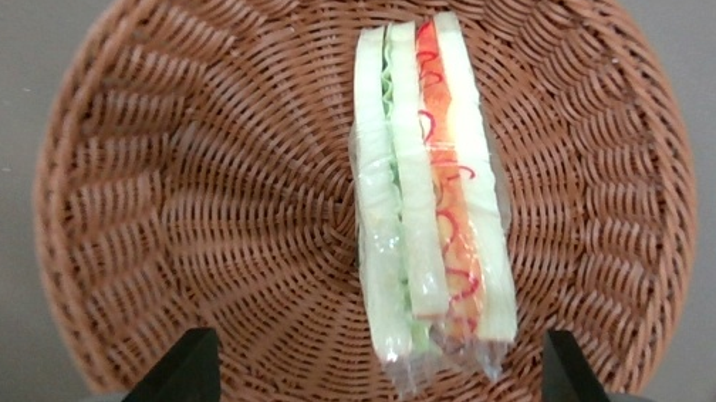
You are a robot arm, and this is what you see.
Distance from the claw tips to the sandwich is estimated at 0.05m.
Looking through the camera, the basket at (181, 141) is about 0.28m away.
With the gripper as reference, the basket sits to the left.
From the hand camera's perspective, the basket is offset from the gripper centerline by 0.04m up.
